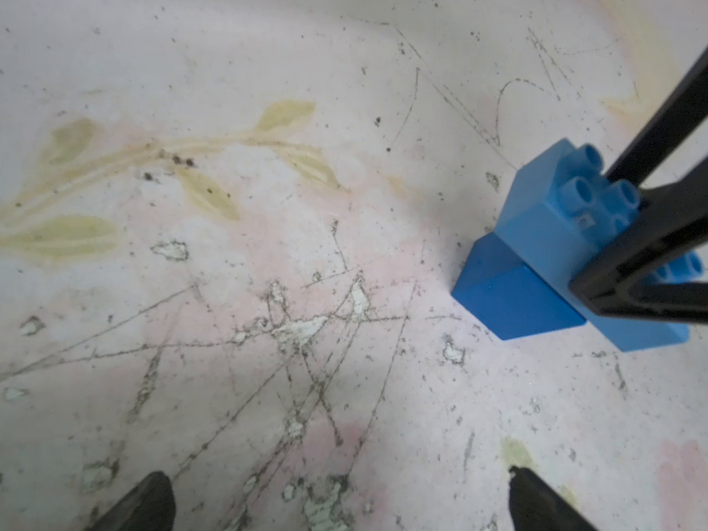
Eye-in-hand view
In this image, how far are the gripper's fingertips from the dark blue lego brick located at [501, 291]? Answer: 88 millimetres.
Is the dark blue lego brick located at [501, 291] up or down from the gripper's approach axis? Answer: Up.
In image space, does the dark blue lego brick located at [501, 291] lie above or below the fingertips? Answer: Above.
